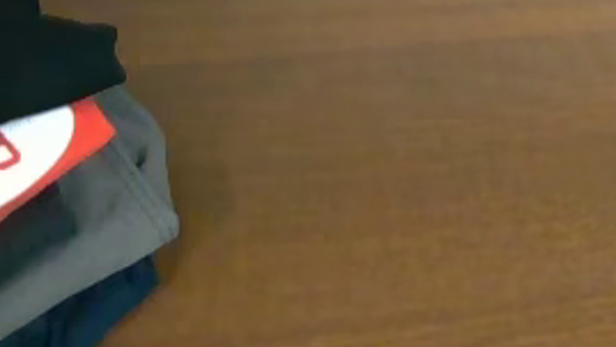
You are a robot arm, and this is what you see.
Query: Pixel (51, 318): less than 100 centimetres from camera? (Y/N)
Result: Y
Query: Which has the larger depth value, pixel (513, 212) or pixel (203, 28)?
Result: pixel (203, 28)
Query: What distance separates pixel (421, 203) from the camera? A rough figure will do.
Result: approx. 49 centimetres
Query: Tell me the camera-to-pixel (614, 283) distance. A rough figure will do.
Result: approx. 44 centimetres
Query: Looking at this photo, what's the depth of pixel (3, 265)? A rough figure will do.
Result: approx. 41 centimetres
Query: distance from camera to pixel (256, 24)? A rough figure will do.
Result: approx. 61 centimetres
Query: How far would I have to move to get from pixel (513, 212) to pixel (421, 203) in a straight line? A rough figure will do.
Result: approx. 6 centimetres
